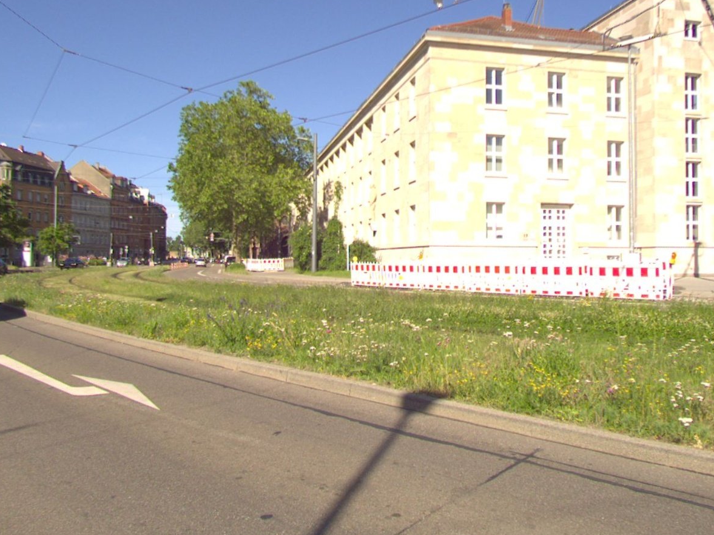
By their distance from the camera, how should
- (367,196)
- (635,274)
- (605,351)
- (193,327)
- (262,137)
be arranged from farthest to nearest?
(262,137) > (367,196) > (635,274) > (193,327) > (605,351)

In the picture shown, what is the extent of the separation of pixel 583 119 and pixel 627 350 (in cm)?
2804

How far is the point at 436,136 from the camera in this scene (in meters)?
30.9

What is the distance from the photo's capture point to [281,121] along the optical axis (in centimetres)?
5372

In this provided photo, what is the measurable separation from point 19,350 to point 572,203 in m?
28.8

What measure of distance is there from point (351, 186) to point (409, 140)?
60.5ft

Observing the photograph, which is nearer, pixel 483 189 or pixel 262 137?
pixel 483 189

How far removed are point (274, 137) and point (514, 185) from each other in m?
27.7

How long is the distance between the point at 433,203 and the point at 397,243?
696cm

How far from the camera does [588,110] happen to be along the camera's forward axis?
32803mm

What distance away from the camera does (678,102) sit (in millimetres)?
32253

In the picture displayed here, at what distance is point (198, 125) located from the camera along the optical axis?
52212 mm

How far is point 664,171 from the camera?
32.1 meters

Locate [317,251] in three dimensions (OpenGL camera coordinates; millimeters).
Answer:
(-2523, 1052, -39471)

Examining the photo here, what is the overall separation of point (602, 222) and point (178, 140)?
3604 cm

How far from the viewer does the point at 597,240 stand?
33.0 metres

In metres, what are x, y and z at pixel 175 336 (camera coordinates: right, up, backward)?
(-2.90, -1.07, -9.75)

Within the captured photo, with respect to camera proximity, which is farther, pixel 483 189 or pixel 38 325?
pixel 483 189

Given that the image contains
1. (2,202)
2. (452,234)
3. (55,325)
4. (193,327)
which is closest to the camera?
(193,327)

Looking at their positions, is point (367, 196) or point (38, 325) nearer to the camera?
point (38, 325)

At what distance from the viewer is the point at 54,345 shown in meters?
10.4

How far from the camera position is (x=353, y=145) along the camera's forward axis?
4917cm

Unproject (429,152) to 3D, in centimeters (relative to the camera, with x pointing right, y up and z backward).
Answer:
(375, 575, -3089)
